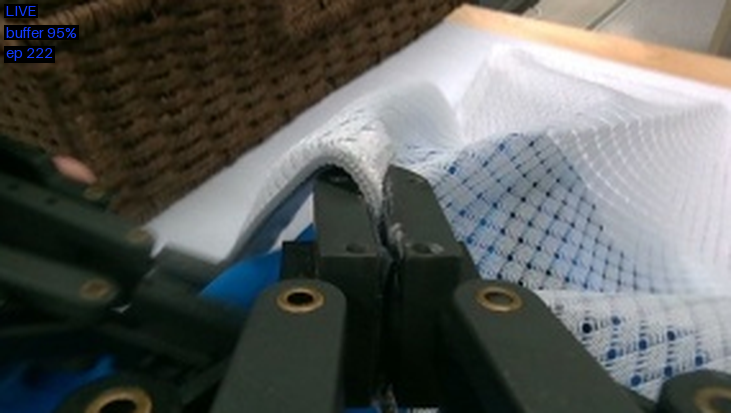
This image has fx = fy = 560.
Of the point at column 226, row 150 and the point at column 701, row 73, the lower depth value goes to the point at column 226, row 150.
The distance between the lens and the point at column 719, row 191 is 27.6 cm.
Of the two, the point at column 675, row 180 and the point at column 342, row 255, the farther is the point at column 675, row 180.
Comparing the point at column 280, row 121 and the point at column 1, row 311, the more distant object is the point at column 280, row 121.
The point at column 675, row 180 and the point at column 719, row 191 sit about 2.5 cm from each other.
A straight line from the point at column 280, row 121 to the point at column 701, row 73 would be 29.2 cm long.
